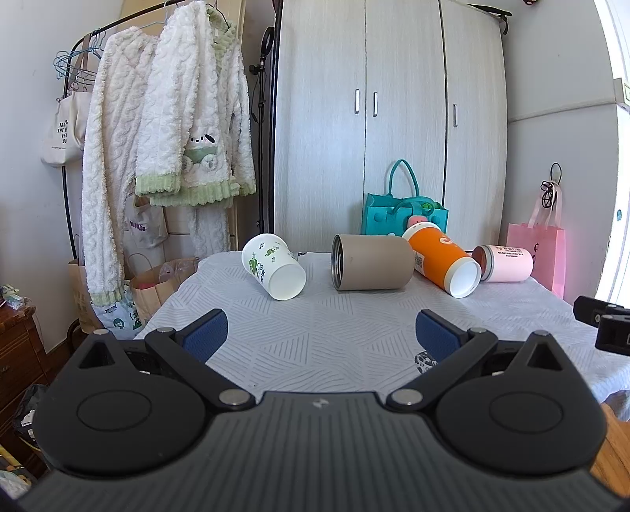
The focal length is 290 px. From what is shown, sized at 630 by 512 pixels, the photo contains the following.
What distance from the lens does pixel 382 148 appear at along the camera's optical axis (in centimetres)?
107.8

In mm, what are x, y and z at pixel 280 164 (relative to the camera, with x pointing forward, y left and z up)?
(1068, 142, 297)

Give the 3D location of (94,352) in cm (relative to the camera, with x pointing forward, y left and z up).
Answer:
(7.0, 7.2, -3.5)

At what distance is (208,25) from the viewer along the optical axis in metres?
0.639

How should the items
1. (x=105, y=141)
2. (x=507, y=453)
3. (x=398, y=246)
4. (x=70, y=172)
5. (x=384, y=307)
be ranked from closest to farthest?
(x=507, y=453) → (x=384, y=307) → (x=398, y=246) → (x=105, y=141) → (x=70, y=172)

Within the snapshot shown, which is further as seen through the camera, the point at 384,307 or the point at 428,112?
the point at 428,112

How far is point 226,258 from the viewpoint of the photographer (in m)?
0.493

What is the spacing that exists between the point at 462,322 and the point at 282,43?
1.104 metres

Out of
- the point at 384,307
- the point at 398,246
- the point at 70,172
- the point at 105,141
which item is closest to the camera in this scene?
the point at 384,307

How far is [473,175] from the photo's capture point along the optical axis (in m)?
1.130

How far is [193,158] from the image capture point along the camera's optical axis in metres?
0.720

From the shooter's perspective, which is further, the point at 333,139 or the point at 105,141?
the point at 333,139

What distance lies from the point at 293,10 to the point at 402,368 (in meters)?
1.234

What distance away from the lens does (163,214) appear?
1175 millimetres

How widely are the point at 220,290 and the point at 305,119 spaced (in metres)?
0.843

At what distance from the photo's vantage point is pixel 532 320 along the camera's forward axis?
305mm

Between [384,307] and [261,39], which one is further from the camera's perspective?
[261,39]

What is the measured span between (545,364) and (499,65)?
4.912 feet

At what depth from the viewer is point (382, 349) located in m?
0.267

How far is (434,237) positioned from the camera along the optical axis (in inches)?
16.95

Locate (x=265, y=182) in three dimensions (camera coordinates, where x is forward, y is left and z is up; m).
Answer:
(1.136, 0.206, 0.240)

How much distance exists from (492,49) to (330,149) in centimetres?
96.0

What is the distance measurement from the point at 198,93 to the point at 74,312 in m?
1.160
